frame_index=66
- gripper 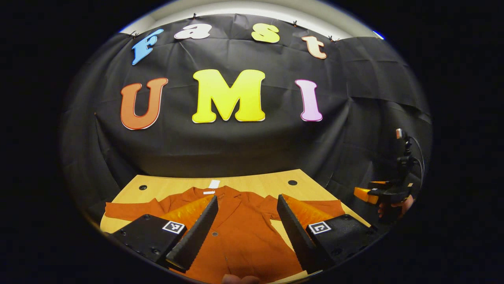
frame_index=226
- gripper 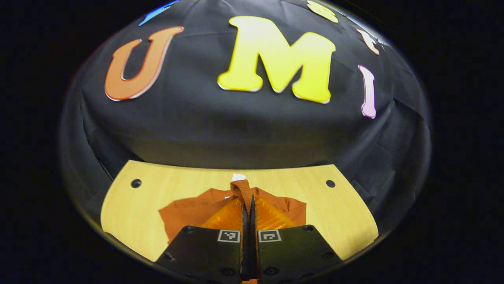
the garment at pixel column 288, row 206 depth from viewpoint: 0.35 meters
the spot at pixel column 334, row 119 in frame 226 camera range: 0.37 meters
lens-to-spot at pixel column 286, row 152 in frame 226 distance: 0.44 meters
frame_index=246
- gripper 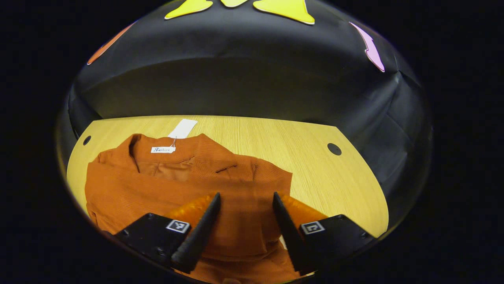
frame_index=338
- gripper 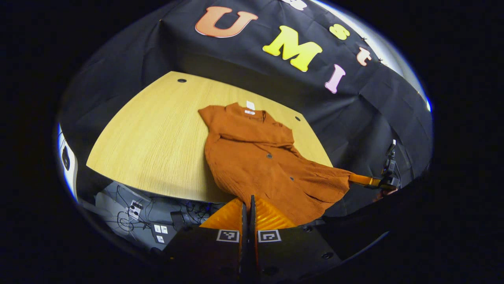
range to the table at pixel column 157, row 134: 0.30 meters
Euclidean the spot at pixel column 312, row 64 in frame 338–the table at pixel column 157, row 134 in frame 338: 0.93 meters
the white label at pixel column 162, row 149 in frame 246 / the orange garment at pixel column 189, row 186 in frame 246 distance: 0.11 meters
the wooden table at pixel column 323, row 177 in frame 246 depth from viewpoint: 0.22 meters
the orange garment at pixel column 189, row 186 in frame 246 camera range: 0.16 meters
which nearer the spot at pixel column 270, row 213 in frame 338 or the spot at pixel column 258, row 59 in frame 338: the spot at pixel column 270, row 213 in frame 338
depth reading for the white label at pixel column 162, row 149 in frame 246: 0.21 meters
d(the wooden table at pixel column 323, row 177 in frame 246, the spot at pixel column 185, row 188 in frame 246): 0.25 meters
